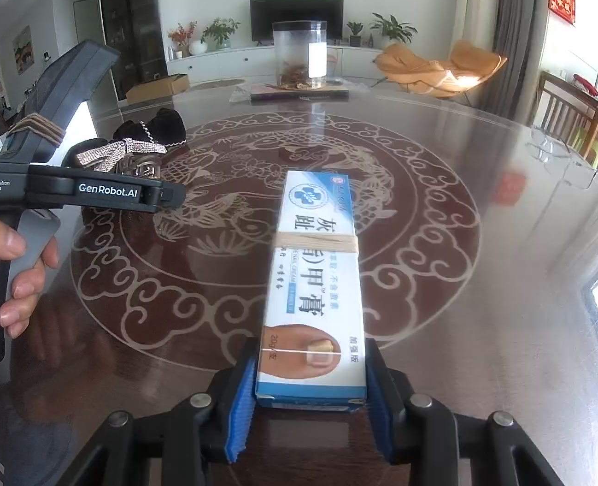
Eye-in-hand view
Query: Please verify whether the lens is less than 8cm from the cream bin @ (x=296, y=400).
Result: no cream bin visible
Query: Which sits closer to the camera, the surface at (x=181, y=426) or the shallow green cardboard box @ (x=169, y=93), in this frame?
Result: no shallow green cardboard box in view
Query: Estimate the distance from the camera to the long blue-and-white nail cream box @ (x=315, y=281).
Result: 12.3cm
